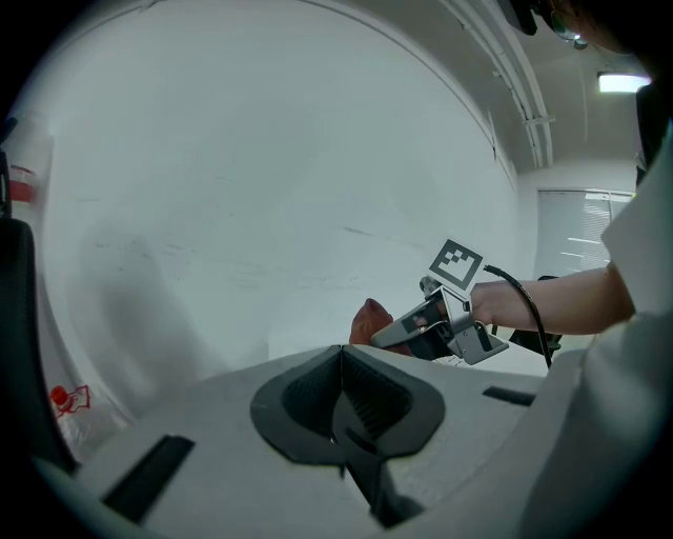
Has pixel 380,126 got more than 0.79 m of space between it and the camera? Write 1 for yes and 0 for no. 0
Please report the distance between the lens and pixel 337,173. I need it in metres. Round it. Approximately 0.38 m.
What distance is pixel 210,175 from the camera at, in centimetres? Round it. 26 cm or so.
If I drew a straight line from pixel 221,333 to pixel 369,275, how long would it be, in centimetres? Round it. Somewhere around 43 cm.
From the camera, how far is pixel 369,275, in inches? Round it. 18 in.
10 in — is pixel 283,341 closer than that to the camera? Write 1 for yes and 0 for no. 0
